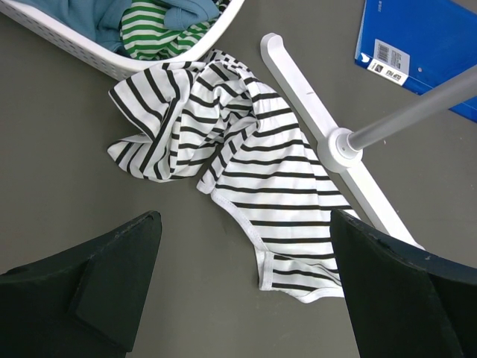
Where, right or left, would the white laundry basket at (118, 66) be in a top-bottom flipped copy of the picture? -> left
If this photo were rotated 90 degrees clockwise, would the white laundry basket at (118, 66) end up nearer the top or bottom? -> top
